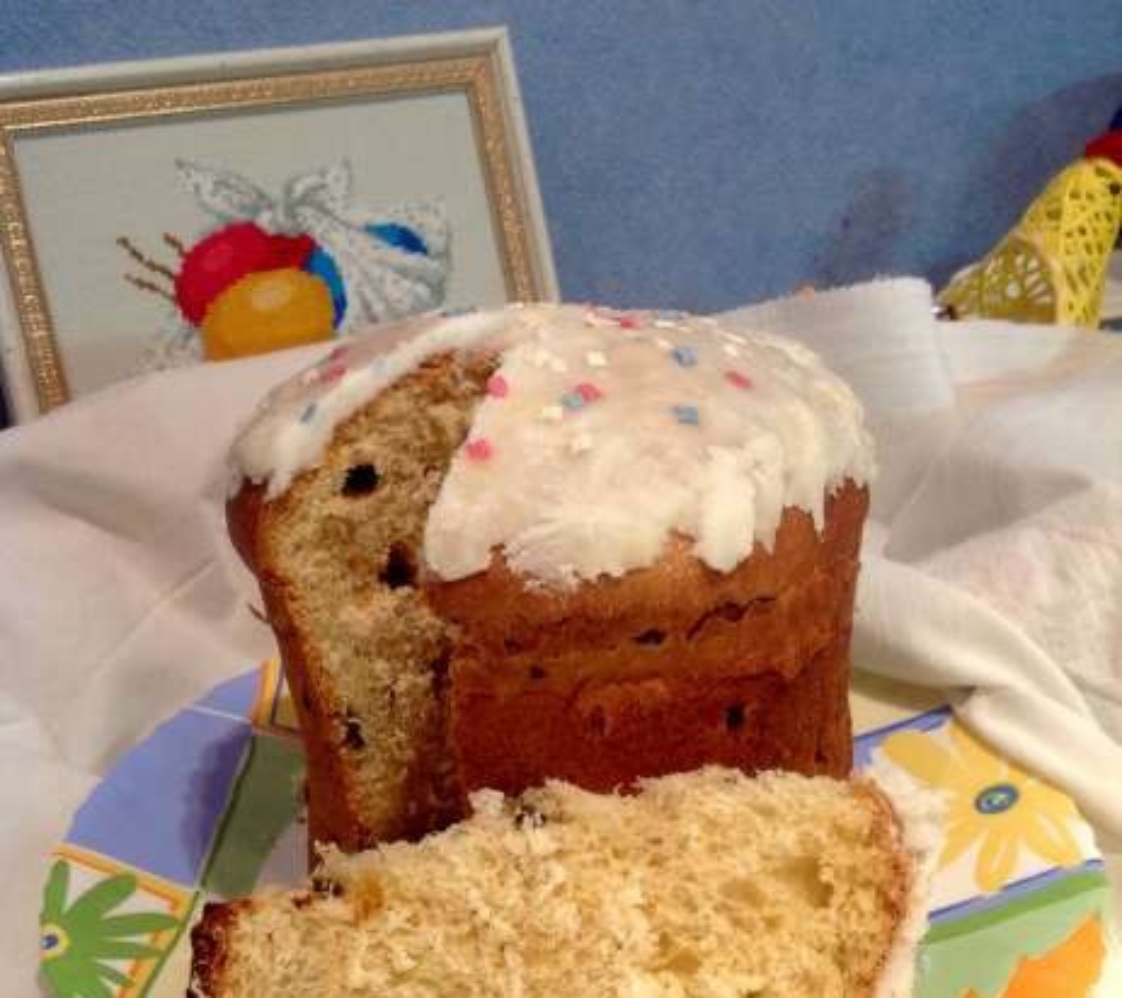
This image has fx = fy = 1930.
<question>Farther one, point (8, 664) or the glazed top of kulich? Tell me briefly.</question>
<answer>Probably point (8, 664).</answer>
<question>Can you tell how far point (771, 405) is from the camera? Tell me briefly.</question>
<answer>Its depth is about 46.5 cm.</answer>
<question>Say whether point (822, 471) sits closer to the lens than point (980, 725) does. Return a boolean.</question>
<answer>True</answer>
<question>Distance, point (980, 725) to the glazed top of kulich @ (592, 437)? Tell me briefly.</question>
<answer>Somewhere around 16.1 cm.</answer>
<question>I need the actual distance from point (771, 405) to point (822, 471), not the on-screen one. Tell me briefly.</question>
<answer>Estimated: 2.0 cm.</answer>
